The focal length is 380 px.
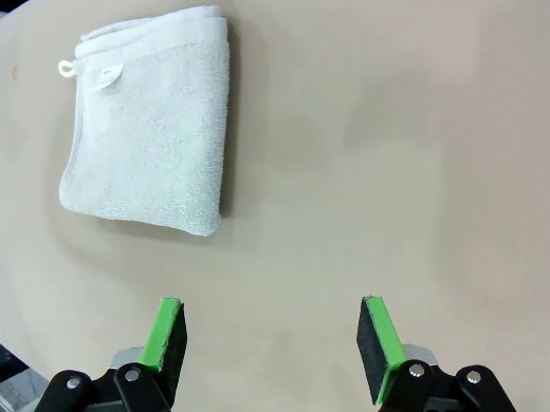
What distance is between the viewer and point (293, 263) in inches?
11.51

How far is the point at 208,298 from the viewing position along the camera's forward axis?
0.334m

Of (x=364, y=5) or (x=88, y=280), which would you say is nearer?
(x=364, y=5)

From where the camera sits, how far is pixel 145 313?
37.5 cm

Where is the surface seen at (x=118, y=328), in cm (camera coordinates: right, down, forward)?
(-17.8, 14.0, 40.1)

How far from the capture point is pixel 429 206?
0.243 metres

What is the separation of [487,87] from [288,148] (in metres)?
0.147

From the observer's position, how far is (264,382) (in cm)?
32.4

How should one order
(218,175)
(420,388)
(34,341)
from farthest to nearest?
(34,341) → (218,175) → (420,388)

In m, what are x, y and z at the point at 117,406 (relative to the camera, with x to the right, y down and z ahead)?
(-0.041, 0.053, 0.086)

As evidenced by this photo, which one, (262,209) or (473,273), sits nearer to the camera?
(473,273)

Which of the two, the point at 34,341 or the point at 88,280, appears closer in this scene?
the point at 88,280

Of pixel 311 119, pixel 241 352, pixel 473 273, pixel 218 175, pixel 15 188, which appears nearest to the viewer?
pixel 473 273

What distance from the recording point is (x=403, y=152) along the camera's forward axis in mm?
245

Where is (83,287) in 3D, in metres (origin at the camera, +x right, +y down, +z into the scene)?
(-0.232, 0.099, 0.419)

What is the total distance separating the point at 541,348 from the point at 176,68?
347 millimetres

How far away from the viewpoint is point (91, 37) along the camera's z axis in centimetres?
33.3

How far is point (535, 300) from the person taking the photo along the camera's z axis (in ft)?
0.714

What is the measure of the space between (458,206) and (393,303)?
0.084 m

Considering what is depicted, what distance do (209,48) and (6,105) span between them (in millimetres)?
382

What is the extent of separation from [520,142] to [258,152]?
0.619ft

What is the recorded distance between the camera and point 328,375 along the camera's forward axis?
0.296 metres

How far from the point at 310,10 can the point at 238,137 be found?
0.113 m
